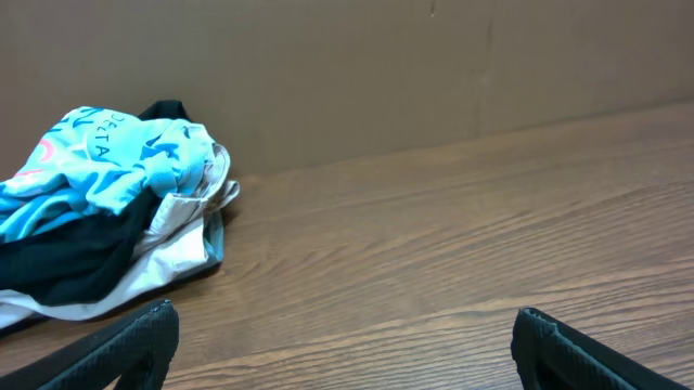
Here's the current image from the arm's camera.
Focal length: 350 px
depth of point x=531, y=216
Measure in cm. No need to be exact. approximately 42 centimeters
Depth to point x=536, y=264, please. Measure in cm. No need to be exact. approximately 35 centimeters
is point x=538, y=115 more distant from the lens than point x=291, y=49 yes
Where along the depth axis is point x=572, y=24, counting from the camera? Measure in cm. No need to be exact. approximately 58 centimeters
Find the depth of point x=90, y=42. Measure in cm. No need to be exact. approximately 47 centimeters
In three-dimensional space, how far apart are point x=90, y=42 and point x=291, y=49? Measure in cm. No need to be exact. approximately 27 centimeters
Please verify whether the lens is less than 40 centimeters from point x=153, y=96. no
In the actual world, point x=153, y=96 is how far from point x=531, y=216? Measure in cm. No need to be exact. approximately 55 centimeters
